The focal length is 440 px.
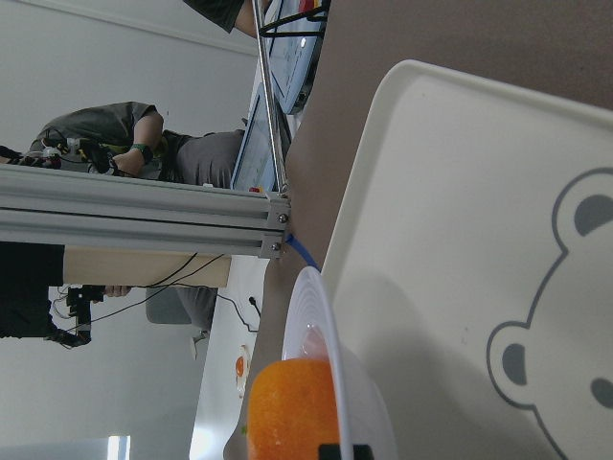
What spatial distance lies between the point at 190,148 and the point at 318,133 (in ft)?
3.422

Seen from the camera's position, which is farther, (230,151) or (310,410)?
(230,151)

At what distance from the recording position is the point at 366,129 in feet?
0.999

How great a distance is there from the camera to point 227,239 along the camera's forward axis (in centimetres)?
45.3

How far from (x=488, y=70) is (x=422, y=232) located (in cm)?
9.2

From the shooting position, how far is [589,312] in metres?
0.162

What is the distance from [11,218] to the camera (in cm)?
37.3

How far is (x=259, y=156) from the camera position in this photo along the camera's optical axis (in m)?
0.881

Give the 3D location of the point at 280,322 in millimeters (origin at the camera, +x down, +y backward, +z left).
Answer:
(100, -468, 28)

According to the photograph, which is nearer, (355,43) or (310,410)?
(310,410)

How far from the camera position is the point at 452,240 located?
0.766ft

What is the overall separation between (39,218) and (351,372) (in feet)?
1.073

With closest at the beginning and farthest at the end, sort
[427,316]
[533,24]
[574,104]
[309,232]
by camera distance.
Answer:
[574,104] < [533,24] < [427,316] < [309,232]

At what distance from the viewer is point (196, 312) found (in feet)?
4.595

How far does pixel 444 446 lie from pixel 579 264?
4.67 inches

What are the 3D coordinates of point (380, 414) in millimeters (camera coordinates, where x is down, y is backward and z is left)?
(72, -172, -29)

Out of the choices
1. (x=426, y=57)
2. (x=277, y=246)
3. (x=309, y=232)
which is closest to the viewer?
(x=426, y=57)

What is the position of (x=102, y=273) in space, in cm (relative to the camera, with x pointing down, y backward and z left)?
(10.9, -107.1, 49.4)

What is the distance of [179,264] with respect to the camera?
1.119 meters

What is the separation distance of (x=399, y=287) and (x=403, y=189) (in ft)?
0.201

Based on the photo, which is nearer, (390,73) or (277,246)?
(390,73)

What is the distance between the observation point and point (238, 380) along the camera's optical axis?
3.164 ft

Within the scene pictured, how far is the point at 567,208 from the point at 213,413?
1188 mm
